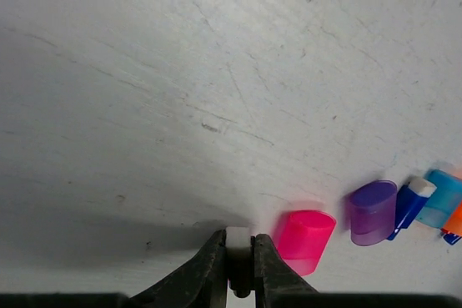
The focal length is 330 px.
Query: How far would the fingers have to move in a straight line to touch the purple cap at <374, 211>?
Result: 6.8 cm
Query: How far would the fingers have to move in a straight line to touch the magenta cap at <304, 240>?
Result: 3.0 cm
